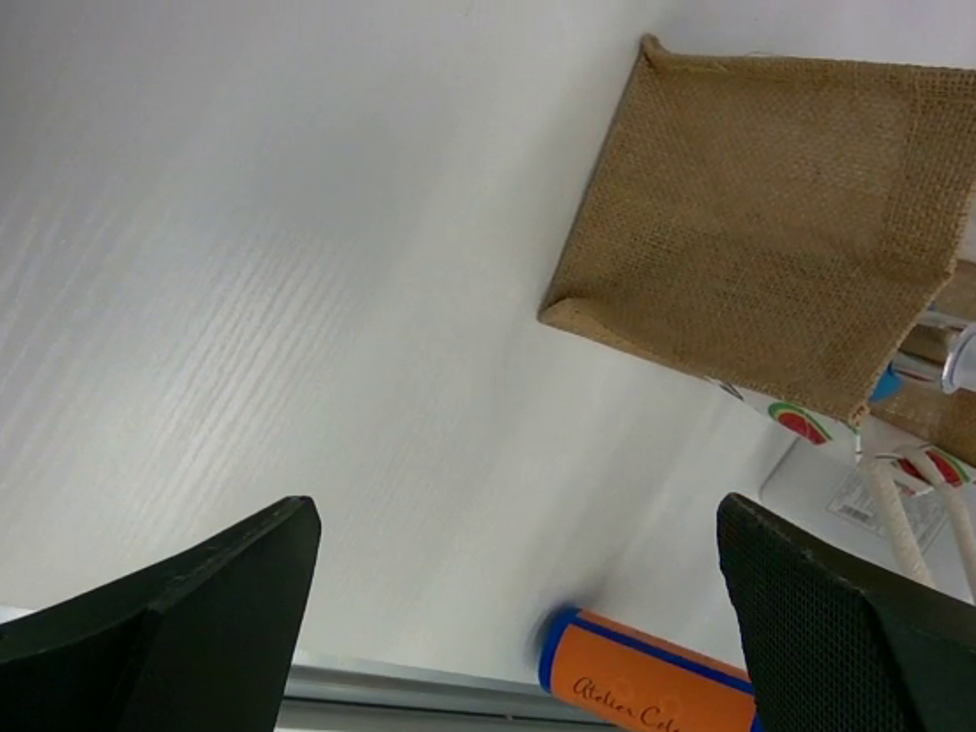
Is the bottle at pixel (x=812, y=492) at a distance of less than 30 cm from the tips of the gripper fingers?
Nope.
